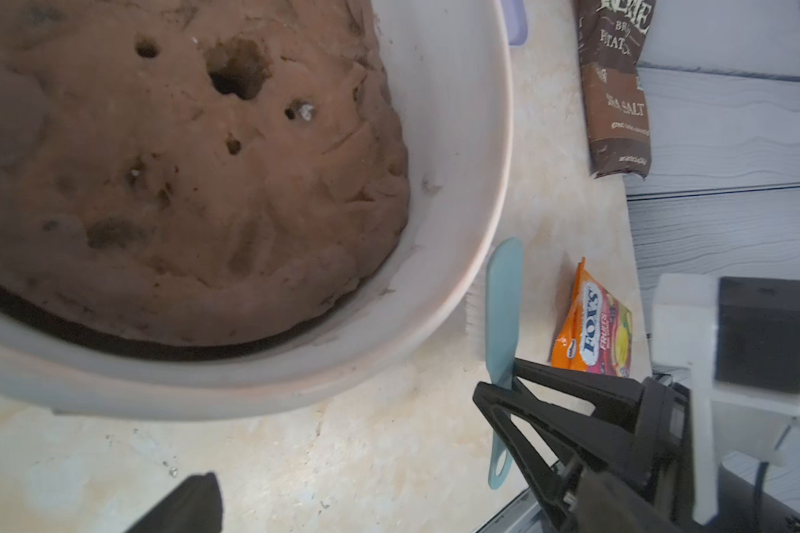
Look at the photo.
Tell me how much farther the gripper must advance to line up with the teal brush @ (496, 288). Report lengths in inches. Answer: Looks like 4.1 inches.
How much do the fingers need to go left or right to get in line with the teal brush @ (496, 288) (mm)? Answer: 57 millimetres to the right, roughly.
